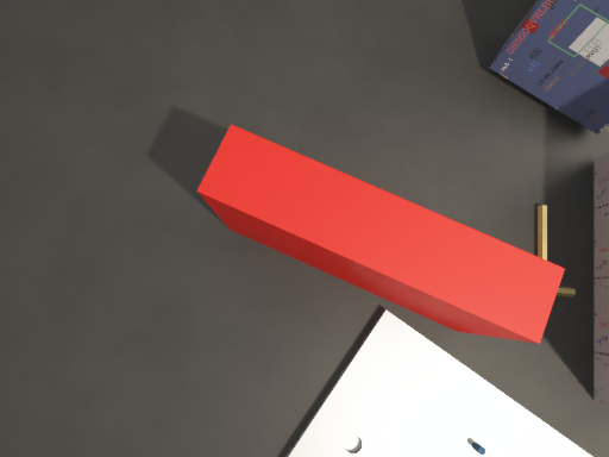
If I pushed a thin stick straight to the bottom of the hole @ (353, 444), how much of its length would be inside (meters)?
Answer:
0.005
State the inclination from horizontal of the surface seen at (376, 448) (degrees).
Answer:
0
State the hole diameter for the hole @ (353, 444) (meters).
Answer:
0.012
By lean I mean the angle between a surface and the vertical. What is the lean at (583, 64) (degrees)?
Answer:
15
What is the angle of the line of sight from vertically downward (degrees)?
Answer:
10
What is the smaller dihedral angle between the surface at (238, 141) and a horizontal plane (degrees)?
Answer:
0
